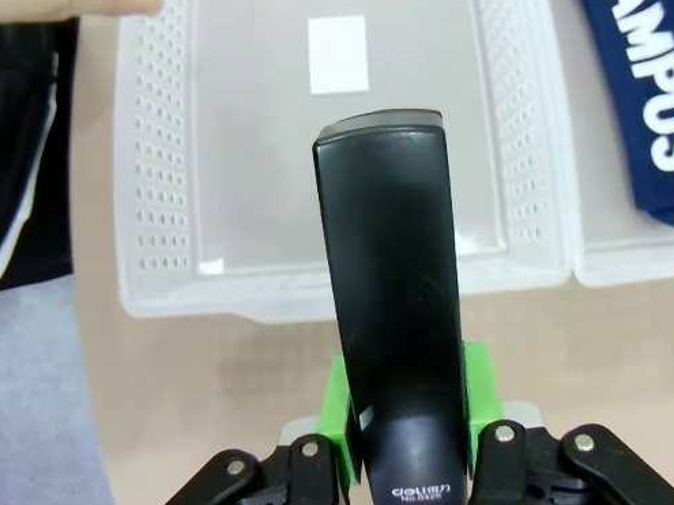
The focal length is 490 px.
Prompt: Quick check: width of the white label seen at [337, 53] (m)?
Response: About 0.036 m

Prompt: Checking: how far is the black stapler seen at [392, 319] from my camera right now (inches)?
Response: About 4.1 in

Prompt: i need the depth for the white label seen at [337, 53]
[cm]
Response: About 29.1 cm

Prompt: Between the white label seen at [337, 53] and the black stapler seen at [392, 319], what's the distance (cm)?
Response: About 23.0 cm

